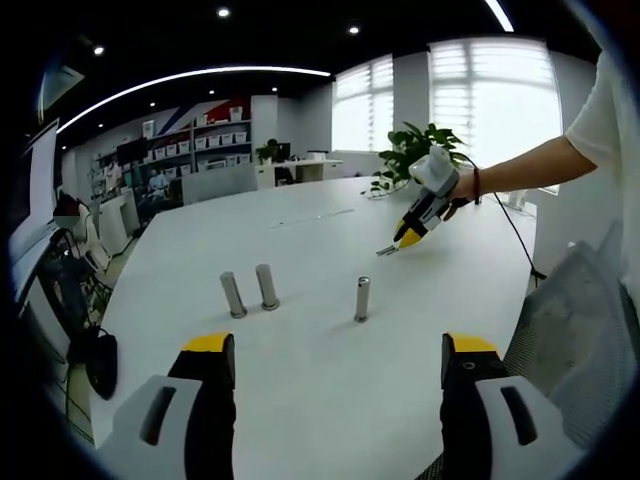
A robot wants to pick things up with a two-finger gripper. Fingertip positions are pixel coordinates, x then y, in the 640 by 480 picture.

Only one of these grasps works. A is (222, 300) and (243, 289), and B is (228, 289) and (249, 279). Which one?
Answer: A

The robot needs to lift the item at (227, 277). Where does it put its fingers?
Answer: [[218, 298], [246, 289]]

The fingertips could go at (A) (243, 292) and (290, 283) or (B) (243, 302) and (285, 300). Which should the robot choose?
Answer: A

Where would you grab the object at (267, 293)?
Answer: [[252, 288], [281, 286]]

